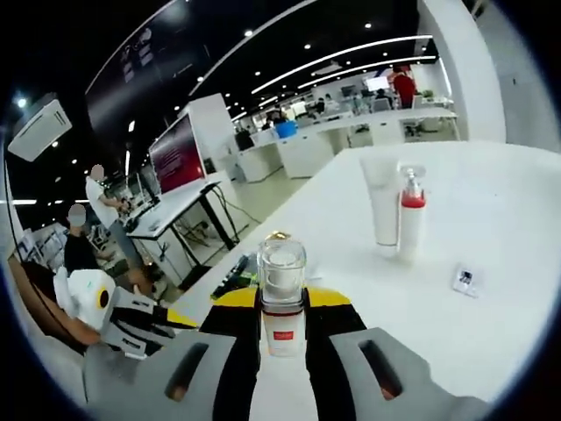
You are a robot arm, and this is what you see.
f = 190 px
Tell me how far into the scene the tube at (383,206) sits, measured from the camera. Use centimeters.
I'd estimate 25.1 cm.

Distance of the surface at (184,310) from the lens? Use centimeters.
That's 33.8 cm.

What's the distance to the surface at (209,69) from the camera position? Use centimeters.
Depth: 278.3 cm.

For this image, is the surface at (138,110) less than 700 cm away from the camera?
yes

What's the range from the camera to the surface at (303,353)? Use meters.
Roughly 0.195 m from the viewpoint.

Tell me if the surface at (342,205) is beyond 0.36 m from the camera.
yes

